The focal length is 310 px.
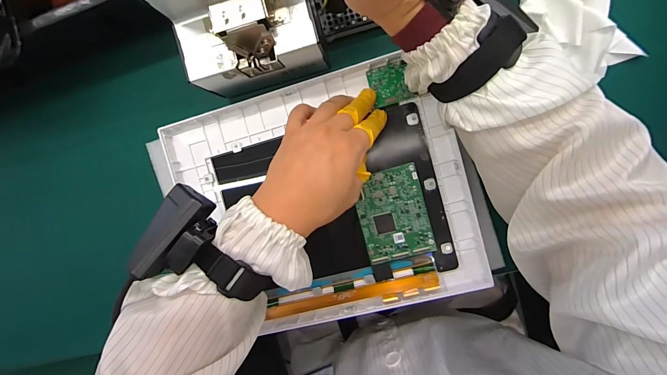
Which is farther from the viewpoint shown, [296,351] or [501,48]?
[296,351]

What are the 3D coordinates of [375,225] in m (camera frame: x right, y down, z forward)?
(0.044, 0.040, 0.333)

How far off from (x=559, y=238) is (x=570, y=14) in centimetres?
22.5

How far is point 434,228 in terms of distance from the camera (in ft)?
1.087

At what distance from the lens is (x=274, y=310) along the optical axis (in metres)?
0.361

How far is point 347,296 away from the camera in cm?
34.3

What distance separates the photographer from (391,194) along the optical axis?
329 millimetres

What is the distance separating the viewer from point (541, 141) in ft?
0.727

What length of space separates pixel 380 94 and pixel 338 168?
0.121m

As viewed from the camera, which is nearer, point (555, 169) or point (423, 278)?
point (555, 169)

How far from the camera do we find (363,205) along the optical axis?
1.096 feet

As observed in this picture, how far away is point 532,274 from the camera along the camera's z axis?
0.945 ft

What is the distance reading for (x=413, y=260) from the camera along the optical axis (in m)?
0.345

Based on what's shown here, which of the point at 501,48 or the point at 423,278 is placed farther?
the point at 423,278

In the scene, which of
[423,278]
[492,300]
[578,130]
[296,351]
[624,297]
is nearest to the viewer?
[624,297]

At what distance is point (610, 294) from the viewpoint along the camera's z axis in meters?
0.193

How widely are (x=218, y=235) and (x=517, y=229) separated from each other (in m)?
0.244

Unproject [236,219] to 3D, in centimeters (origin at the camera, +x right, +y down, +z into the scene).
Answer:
(-7.3, 2.4, 23.6)

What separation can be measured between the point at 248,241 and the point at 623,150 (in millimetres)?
278

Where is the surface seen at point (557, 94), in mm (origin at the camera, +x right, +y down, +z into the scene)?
(153, -64, 214)

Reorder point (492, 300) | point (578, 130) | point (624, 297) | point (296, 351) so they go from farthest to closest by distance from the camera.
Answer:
point (296, 351) → point (492, 300) → point (578, 130) → point (624, 297)

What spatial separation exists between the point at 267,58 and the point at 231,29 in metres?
0.039

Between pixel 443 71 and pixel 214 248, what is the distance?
21.0cm
